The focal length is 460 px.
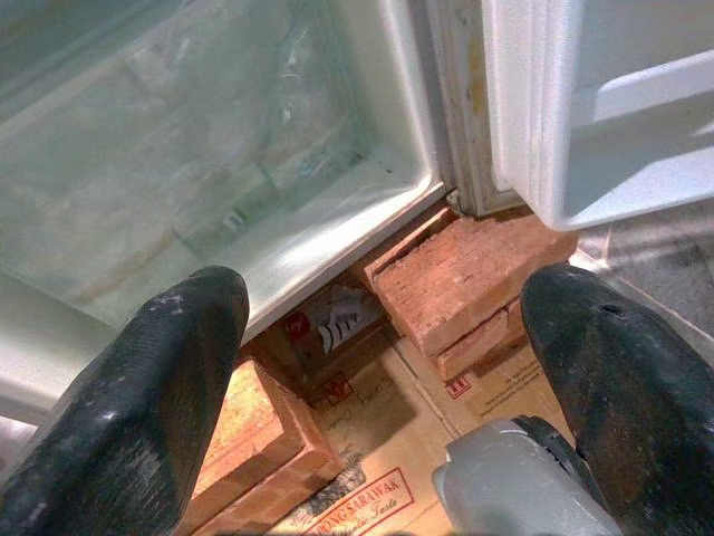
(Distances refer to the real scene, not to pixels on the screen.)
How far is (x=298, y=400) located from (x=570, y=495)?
17.62 inches

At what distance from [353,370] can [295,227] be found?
0.860ft

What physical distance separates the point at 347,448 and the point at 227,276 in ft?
1.901

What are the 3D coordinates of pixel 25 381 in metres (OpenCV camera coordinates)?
(-0.260, 0.088, 0.357)

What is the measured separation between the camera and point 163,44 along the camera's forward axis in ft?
1.135

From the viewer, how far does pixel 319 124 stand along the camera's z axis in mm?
478

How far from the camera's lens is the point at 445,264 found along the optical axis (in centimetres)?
47.4

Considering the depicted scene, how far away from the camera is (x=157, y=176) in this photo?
414 millimetres

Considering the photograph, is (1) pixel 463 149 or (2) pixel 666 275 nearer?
(1) pixel 463 149

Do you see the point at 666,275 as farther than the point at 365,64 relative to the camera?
Yes

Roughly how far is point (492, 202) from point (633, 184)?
0.121 m

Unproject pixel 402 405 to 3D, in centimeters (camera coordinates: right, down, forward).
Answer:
(5.8, 18.7, 62.4)

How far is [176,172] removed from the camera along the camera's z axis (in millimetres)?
421

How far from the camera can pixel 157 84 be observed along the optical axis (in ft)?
1.190

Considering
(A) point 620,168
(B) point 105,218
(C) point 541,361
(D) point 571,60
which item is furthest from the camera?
(B) point 105,218

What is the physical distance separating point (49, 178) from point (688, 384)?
42.6 cm

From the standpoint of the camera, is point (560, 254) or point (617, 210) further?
point (560, 254)

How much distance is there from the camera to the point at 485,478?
24.0cm

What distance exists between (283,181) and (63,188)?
205 mm

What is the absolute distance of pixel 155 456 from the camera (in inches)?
2.38

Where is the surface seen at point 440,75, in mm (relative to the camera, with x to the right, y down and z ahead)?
(62, -147, 350)

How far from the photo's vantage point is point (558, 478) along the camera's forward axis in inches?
8.46

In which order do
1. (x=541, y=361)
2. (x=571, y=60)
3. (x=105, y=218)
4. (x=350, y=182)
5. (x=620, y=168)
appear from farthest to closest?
(x=350, y=182), (x=105, y=218), (x=620, y=168), (x=571, y=60), (x=541, y=361)
